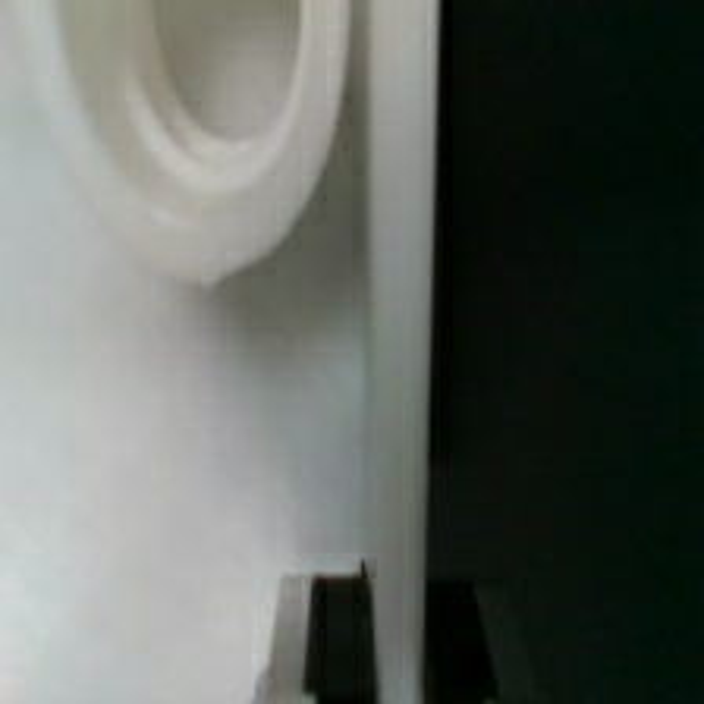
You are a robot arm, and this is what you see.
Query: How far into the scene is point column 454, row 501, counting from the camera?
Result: Depth: 11.7 centimeters.
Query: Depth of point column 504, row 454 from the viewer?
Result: Approximately 11.6 centimeters.
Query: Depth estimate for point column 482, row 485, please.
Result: 11.7 centimeters.
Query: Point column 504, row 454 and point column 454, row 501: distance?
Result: Straight line: 1.3 centimeters.
